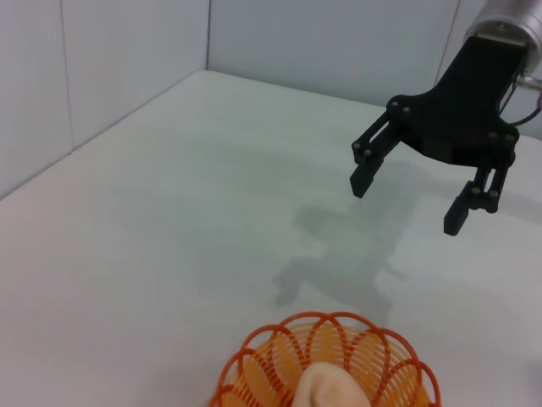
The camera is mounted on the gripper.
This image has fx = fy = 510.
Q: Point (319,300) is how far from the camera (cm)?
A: 44.4cm
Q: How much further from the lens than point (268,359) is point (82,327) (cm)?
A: 5.6cm
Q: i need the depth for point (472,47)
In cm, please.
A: 38.2cm
